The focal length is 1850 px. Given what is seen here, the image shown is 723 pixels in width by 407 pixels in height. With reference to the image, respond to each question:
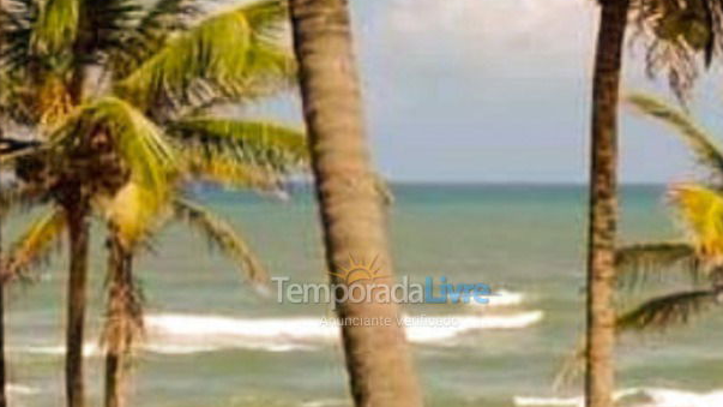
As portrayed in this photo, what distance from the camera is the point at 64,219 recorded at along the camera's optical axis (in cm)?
1551

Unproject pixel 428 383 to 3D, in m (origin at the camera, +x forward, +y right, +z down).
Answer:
(47.35, 1.73, 4.62)

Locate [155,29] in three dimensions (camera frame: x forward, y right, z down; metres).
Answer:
(14.67, -1.63, -1.37)

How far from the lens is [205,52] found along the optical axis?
14.0 meters

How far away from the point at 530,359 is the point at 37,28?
3994 cm

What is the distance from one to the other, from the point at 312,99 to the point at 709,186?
11.8 m

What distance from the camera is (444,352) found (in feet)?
176

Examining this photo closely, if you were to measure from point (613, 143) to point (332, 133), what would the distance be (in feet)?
12.9

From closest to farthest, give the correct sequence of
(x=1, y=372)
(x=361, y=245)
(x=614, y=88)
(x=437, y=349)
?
1. (x=361, y=245)
2. (x=1, y=372)
3. (x=614, y=88)
4. (x=437, y=349)

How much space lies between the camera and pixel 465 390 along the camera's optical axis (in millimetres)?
45895

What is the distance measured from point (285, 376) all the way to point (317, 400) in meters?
4.25

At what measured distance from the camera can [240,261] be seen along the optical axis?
64.1ft

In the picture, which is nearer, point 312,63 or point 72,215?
point 312,63

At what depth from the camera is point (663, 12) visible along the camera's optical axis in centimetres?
995

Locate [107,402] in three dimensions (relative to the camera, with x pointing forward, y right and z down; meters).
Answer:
(20.80, -2.87, 2.24)

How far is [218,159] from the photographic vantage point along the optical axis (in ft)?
52.1

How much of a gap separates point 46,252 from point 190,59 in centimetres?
374

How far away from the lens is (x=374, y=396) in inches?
236

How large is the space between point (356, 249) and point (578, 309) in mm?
60506

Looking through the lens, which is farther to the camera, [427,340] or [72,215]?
[427,340]

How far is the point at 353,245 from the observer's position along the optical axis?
596 centimetres

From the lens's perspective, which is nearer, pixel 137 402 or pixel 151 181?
pixel 151 181

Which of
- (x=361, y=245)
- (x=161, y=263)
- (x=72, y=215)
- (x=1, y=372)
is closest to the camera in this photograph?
(x=361, y=245)
